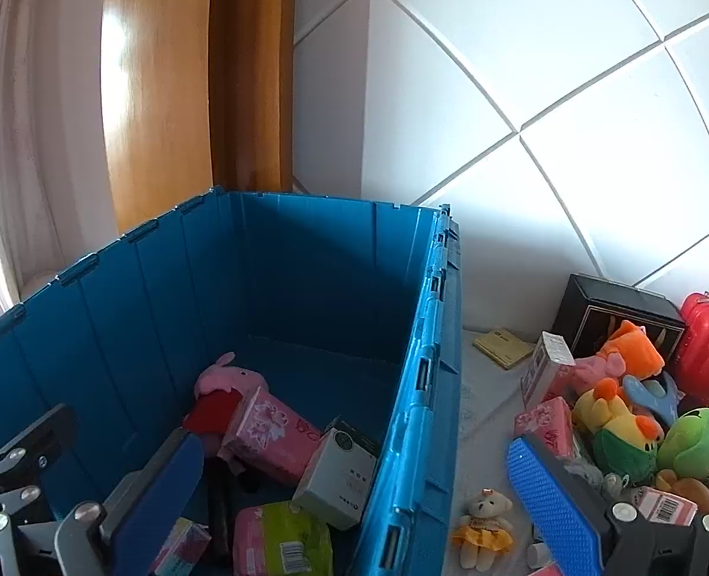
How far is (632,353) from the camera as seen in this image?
0.516m

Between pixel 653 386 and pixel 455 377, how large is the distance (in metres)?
0.583

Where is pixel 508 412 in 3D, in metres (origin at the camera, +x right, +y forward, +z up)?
(0.269, 0.578, -0.210)

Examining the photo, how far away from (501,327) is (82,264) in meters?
0.806

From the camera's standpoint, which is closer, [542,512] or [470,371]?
[542,512]

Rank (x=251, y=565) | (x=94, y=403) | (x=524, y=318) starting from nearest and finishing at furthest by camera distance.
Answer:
1. (x=251, y=565)
2. (x=94, y=403)
3. (x=524, y=318)

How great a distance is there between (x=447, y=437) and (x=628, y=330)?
59.3 cm

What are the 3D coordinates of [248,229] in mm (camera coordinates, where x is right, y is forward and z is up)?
(-192, 648, 109)

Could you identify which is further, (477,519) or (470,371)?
(470,371)

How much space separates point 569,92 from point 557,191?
207 millimetres

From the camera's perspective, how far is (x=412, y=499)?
139 millimetres

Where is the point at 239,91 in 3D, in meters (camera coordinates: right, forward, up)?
(-0.212, 0.601, 0.373)

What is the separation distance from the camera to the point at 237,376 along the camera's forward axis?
0.548 m

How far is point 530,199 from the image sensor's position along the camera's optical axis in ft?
2.185

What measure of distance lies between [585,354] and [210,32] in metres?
0.939

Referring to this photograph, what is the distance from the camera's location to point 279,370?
2.134 ft

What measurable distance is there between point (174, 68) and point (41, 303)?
50.4 centimetres

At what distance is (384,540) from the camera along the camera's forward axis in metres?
0.122

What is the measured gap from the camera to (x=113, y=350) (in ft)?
1.283

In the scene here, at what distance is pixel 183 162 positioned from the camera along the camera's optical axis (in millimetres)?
639

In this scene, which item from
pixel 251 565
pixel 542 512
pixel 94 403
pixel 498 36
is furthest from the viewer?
pixel 498 36

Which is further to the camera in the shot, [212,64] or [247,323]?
[247,323]

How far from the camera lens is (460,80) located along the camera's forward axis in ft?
1.971
